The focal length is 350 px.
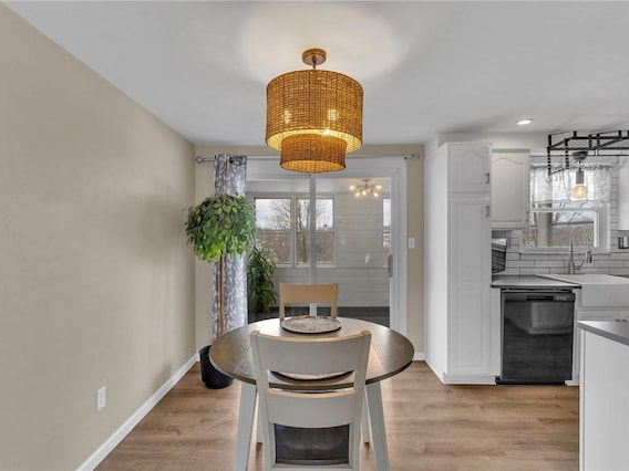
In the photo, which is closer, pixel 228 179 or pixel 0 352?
pixel 0 352

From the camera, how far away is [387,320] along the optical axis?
158 inches

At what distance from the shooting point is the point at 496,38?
1.73 metres

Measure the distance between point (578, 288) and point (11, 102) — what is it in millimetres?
4128

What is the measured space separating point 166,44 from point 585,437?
2.76 metres

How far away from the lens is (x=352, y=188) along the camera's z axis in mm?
3958

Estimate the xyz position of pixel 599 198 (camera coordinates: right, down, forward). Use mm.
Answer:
(3017, -392, 3764)

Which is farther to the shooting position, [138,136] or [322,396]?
[138,136]

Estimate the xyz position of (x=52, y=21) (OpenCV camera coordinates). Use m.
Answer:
(-1.18, -0.97, 1.59)

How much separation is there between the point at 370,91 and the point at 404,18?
0.79 meters

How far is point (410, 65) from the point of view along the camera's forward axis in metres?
2.00

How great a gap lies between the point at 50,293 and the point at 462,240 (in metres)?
3.00

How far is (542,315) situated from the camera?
315 cm

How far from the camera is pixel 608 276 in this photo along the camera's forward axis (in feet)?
11.8

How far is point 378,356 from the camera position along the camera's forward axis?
1.66m

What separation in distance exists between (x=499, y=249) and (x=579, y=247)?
924 millimetres

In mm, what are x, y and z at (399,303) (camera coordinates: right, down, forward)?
(924, 745, 3871)

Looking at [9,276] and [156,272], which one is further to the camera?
[156,272]

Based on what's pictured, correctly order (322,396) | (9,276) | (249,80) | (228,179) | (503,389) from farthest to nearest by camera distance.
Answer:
(228,179), (503,389), (249,80), (9,276), (322,396)

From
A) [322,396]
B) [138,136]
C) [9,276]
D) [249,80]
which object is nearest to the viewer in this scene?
[322,396]

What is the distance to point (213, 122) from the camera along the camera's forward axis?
3.00 m

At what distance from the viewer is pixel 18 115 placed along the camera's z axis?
1.53m

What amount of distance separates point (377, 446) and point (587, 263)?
11.2 feet
